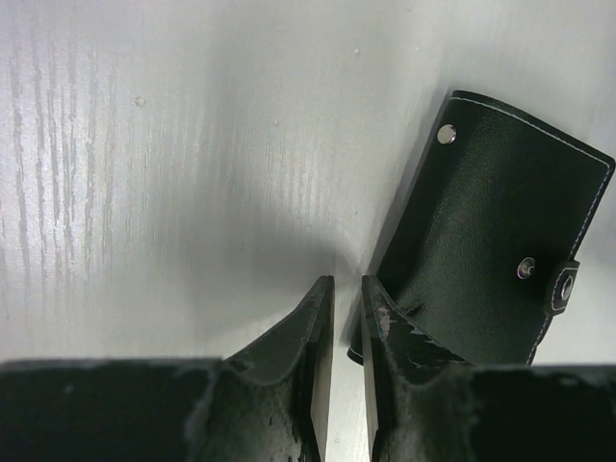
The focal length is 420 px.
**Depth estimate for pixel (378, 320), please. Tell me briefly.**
Pixel (378, 320) sits 9.8 cm from the camera.

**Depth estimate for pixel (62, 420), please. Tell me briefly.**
Pixel (62, 420) sits 3.2 cm from the camera.

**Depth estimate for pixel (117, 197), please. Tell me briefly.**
Pixel (117, 197) sits 12.5 cm from the camera.

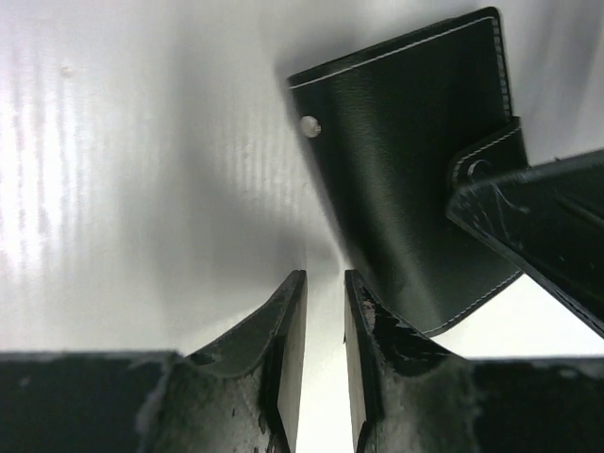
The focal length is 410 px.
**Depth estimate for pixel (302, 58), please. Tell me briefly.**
Pixel (302, 58) sits 13.1 cm from the camera.

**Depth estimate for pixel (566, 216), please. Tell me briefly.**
Pixel (566, 216) sits 11.3 cm from the camera.

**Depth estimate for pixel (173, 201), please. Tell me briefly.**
Pixel (173, 201) sits 12.9 cm from the camera.

